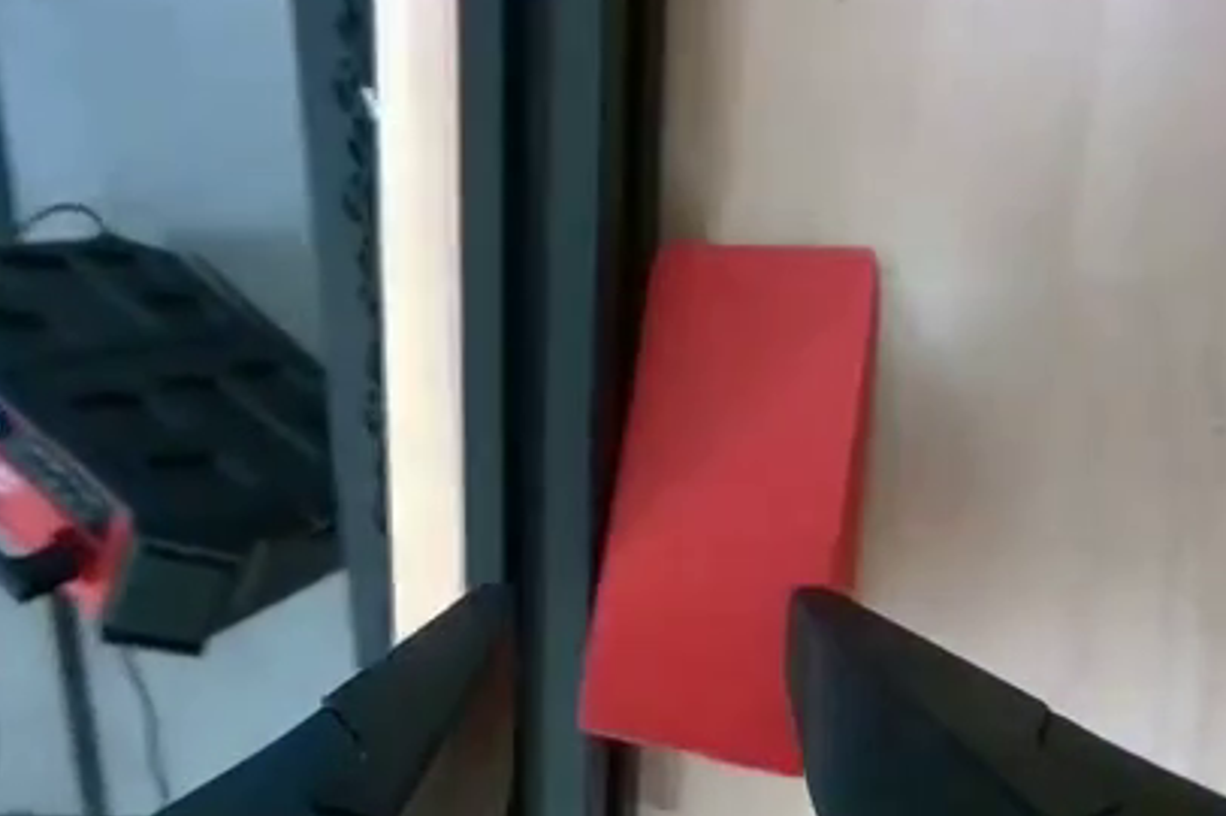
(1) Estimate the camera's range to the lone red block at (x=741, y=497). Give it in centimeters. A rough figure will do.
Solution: 12 cm
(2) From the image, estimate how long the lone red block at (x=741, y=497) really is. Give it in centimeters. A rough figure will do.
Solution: 6 cm
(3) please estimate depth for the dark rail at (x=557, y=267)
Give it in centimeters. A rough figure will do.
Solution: 12 cm
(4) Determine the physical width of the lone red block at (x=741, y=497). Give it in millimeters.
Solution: 29 mm
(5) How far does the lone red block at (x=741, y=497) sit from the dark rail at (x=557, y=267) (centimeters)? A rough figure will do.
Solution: 4 cm
